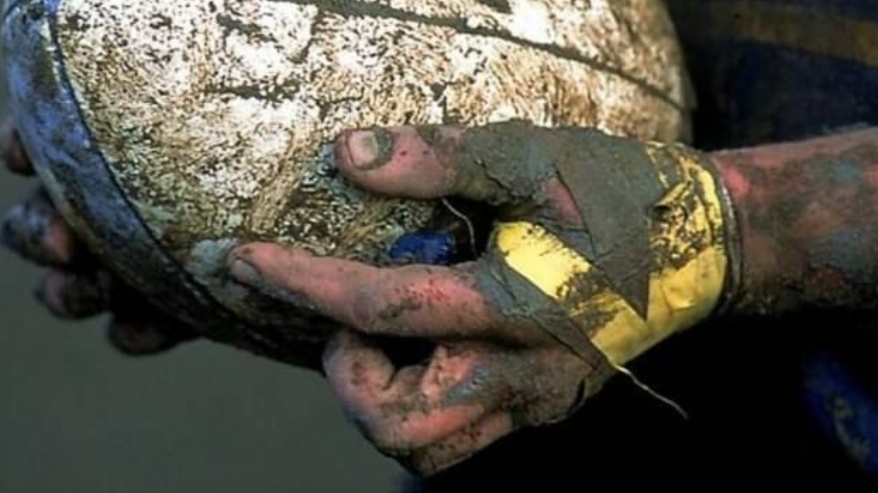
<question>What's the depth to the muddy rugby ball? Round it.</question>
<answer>114 cm.</answer>
